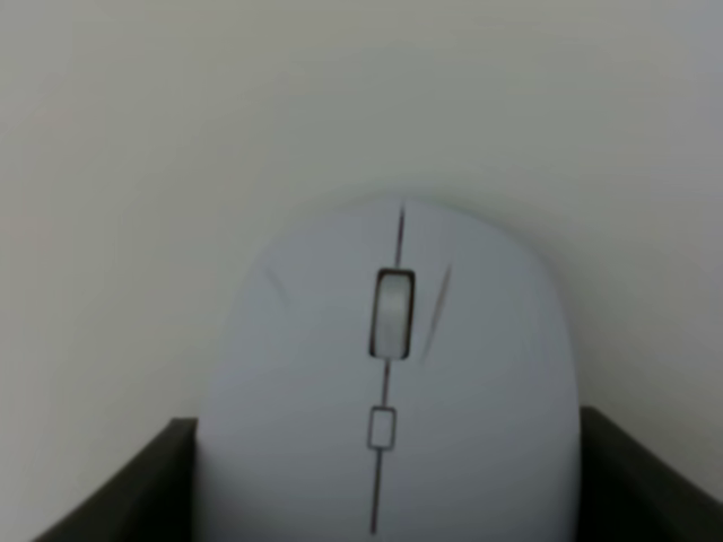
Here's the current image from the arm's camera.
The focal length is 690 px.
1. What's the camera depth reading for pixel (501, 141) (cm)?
Approximately 15.8 cm
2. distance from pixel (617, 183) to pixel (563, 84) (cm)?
Approximately 2.6 cm
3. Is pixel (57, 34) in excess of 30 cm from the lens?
No
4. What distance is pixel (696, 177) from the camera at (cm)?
Approximately 15.6 cm
